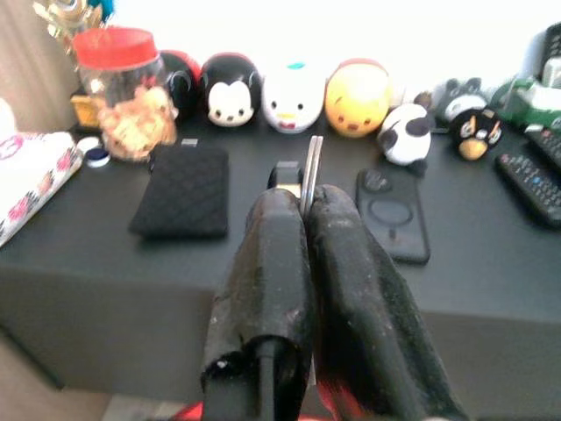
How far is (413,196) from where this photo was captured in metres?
0.448

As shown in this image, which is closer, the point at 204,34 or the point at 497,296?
the point at 497,296

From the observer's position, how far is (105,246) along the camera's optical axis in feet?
1.320

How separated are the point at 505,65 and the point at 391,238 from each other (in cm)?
43.0

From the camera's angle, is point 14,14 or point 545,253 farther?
point 14,14

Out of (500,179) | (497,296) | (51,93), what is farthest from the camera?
(51,93)

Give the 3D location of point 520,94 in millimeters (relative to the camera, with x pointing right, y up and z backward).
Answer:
(401, 183, -588)

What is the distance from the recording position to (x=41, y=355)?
0.526m

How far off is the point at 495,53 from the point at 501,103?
0.083 meters

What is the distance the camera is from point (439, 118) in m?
0.607

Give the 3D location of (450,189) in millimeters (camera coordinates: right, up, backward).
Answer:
(230, 19, -474)

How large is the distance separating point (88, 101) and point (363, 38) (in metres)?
0.462

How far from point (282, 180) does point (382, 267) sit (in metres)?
0.336

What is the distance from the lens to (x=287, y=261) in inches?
2.36

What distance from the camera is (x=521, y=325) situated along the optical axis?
0.344 meters

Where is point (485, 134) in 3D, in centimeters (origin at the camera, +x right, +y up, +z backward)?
(30.1, 10.2, -51.7)

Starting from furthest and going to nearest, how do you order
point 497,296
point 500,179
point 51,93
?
point 51,93, point 500,179, point 497,296

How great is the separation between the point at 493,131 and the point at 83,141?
608 millimetres

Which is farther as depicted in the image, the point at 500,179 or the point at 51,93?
the point at 51,93

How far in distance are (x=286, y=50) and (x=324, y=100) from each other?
0.119 m

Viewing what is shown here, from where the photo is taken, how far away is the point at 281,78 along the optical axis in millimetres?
550

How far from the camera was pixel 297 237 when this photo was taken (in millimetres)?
66

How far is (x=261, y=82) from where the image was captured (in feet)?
1.975
